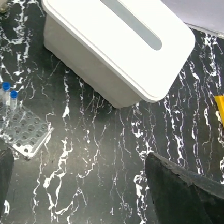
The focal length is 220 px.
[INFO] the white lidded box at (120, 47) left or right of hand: right
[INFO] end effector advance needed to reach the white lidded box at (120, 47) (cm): 29.1
